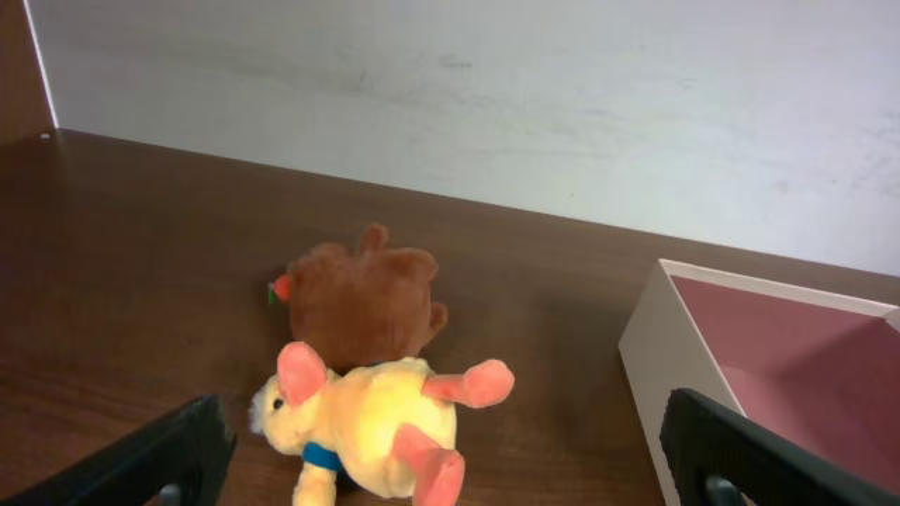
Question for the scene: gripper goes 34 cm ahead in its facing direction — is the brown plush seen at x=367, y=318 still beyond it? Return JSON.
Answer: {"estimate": false}
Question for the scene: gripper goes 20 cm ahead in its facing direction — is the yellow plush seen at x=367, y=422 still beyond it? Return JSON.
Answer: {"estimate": false}
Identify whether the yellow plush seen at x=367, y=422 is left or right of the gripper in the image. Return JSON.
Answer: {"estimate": "left"}
